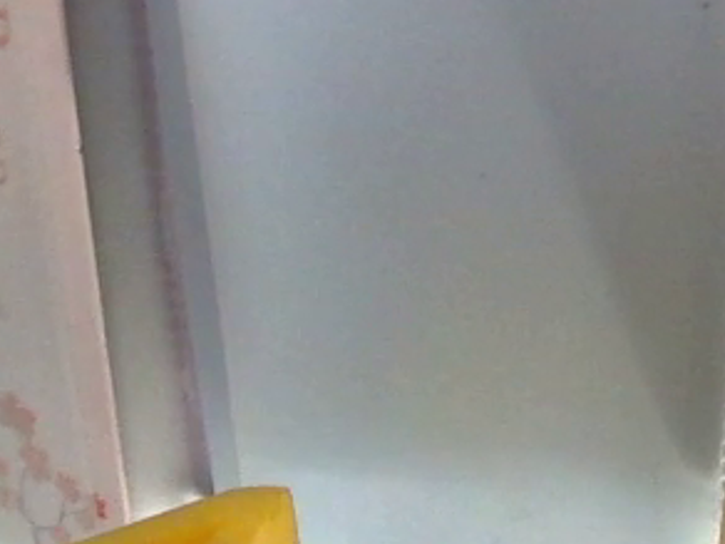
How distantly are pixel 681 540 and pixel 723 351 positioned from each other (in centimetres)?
2.1

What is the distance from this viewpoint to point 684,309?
8.8 centimetres

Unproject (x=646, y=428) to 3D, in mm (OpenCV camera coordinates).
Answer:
(28, 15, 94)

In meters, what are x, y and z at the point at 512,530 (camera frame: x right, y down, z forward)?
(0.016, 0.027, 0.104)

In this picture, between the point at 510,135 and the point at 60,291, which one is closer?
the point at 510,135

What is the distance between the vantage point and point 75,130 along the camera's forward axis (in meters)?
0.102

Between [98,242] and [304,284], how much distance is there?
24mm

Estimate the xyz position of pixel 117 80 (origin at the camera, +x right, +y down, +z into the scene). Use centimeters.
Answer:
(-2.5, -2.0, 10.3)

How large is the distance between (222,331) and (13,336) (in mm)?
25

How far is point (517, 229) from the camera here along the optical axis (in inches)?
3.56

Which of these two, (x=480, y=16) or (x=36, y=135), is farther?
(x=36, y=135)

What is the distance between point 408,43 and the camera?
0.285ft

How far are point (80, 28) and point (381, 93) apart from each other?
33mm

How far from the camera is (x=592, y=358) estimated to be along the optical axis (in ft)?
0.305

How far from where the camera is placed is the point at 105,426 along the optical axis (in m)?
0.116

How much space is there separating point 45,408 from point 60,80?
39mm

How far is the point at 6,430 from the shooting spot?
0.403 ft

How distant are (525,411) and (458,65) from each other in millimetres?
35

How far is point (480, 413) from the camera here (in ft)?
0.327

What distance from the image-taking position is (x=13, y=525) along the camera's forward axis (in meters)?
0.128
